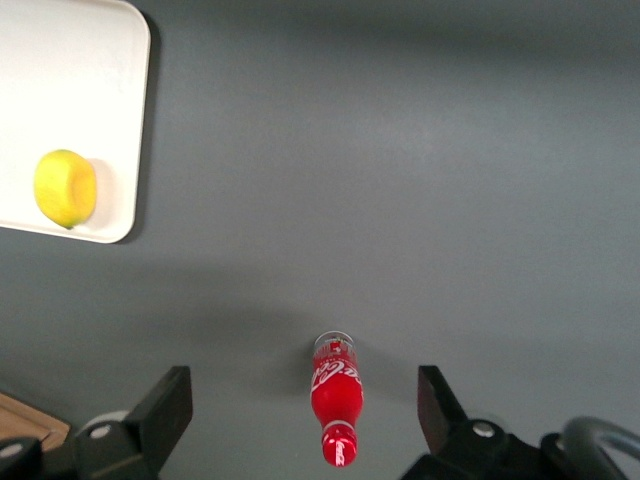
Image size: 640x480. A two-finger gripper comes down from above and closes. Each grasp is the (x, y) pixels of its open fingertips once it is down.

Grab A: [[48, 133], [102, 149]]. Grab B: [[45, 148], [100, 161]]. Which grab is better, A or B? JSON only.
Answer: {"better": "B", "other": "misses"}

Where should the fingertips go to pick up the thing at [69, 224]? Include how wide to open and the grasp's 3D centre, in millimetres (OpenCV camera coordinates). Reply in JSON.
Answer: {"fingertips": [[33, 170], [106, 171]], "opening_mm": 83, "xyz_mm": [-286, -78, 428]}

